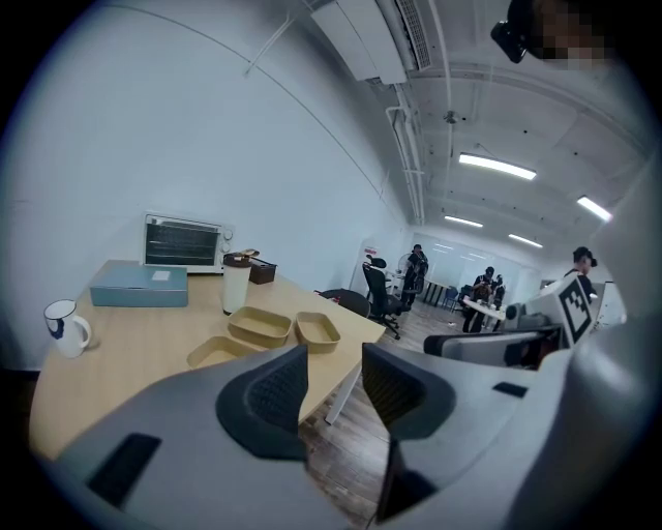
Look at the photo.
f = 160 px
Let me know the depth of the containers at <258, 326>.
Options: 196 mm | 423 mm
423 mm
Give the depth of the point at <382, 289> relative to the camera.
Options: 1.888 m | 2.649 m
1.888 m
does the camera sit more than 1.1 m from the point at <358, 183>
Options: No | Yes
Yes
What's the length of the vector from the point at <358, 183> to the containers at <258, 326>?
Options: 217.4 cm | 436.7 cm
217.4 cm
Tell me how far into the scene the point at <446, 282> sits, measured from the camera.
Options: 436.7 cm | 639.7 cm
436.7 cm
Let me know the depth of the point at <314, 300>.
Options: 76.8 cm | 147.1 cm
76.8 cm
